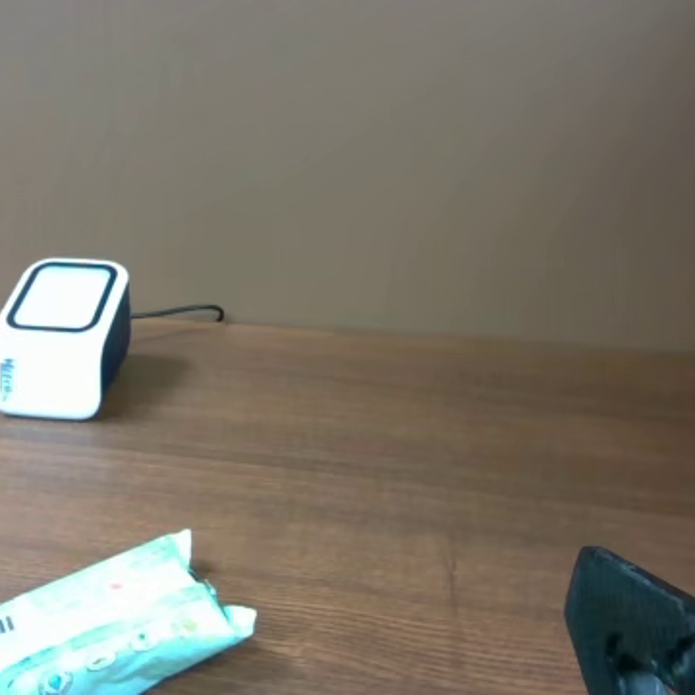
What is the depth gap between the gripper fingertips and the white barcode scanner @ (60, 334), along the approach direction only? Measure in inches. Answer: 13.5in
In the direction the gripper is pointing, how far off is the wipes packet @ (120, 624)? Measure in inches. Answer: 4.7in
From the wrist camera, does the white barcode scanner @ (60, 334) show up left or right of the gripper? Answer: left
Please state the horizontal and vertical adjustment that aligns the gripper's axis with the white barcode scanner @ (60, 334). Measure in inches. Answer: 6.0in to the left, then 4.3in down
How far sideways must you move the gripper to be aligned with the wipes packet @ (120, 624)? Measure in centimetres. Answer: 6.2cm to the left
